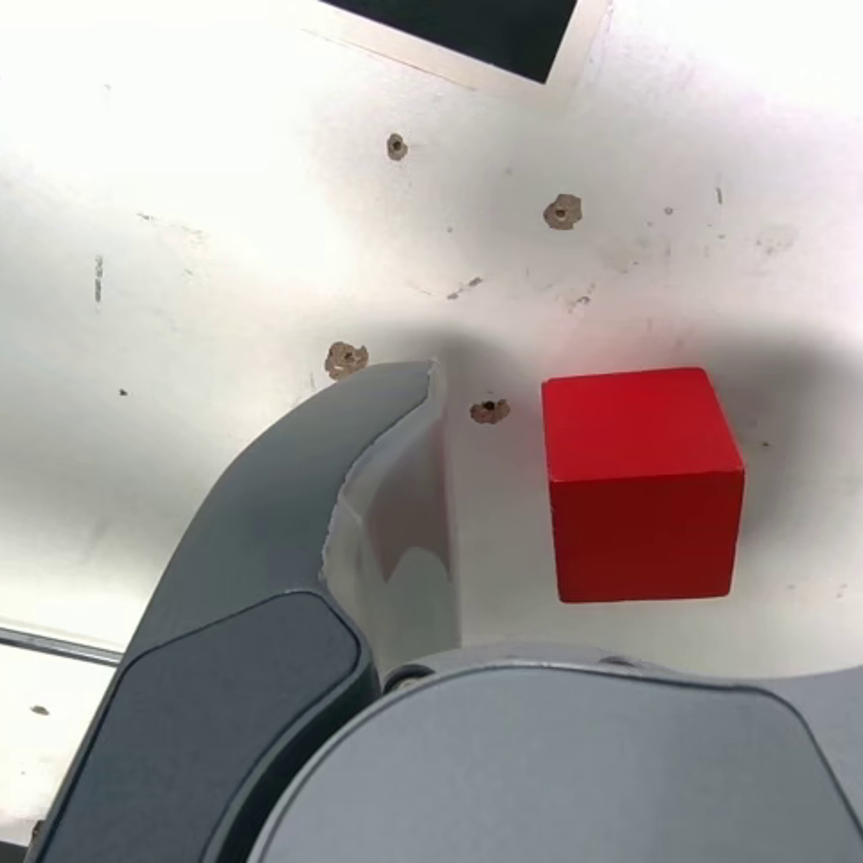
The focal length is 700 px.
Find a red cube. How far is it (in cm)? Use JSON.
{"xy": [646, 466], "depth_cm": 14.0}
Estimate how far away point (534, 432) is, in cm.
18.7
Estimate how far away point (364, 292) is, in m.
0.167
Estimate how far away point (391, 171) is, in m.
0.150
